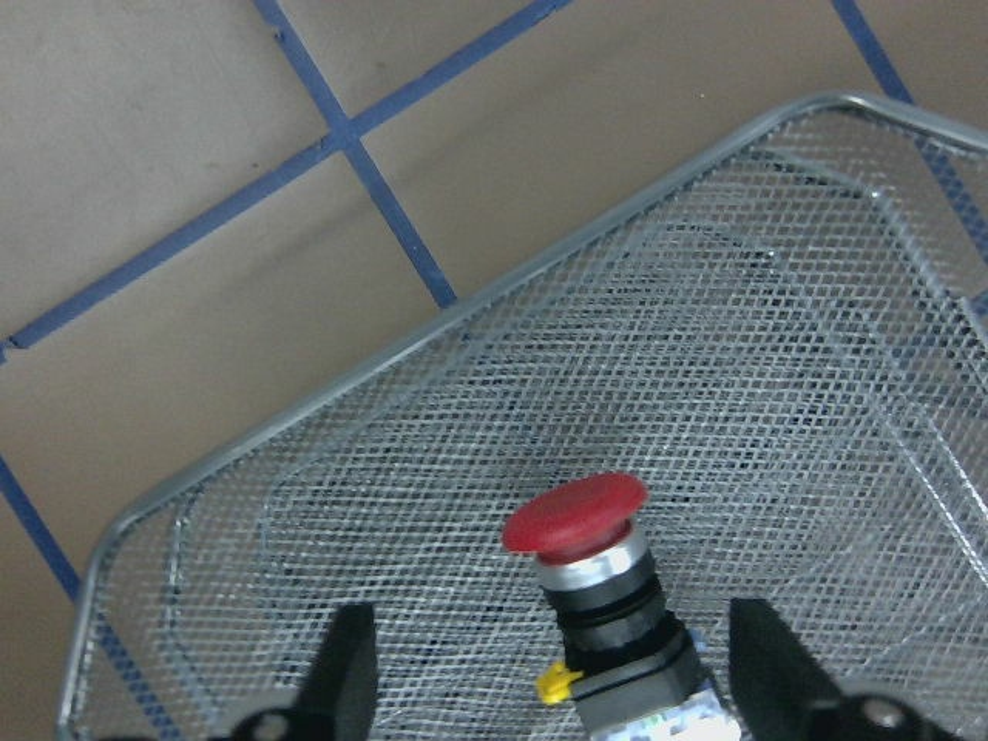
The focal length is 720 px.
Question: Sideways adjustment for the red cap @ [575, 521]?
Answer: Just about 14 mm right.

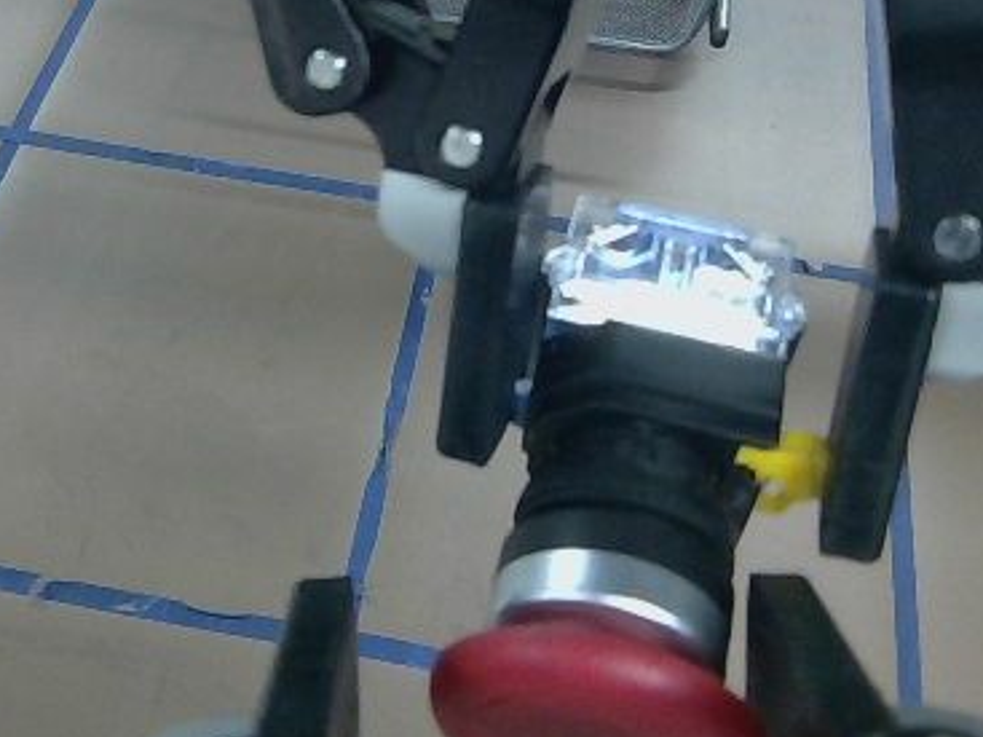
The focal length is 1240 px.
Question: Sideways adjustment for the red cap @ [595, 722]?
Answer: Just about 3 mm right.

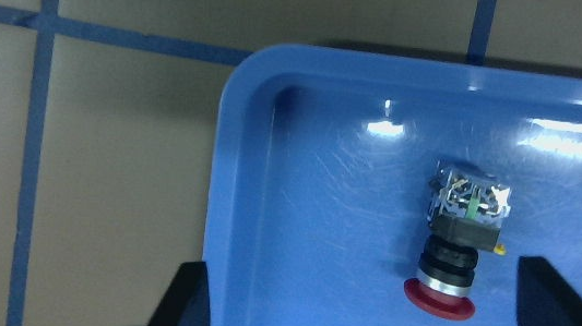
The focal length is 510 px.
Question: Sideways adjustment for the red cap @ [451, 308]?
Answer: Just about 55 mm right.

